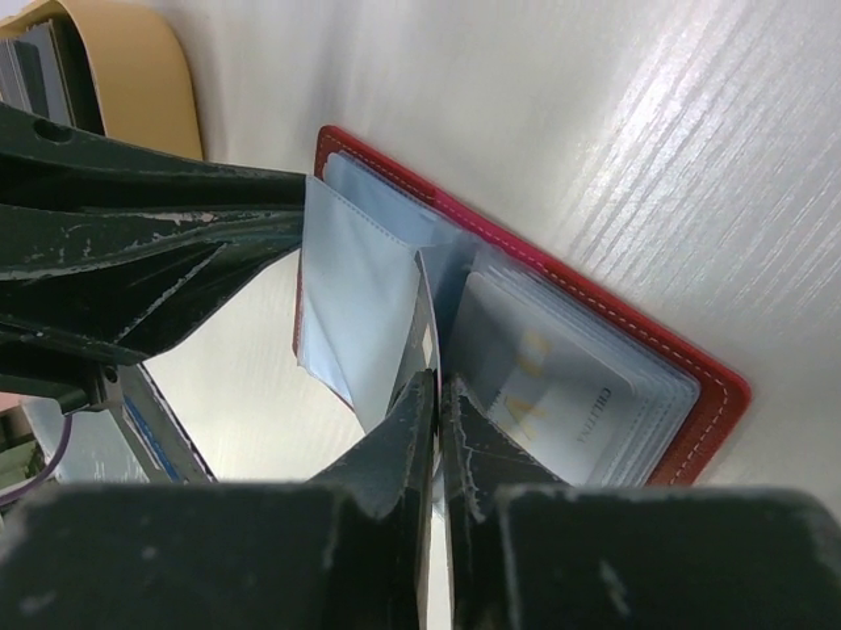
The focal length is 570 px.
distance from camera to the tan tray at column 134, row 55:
9.1 inches.
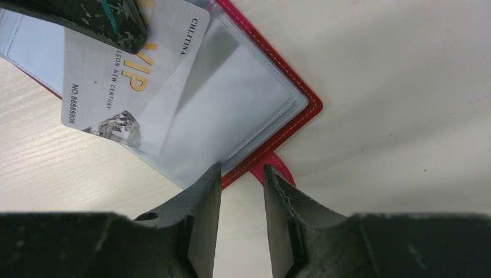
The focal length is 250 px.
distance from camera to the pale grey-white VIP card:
5.0 inches.
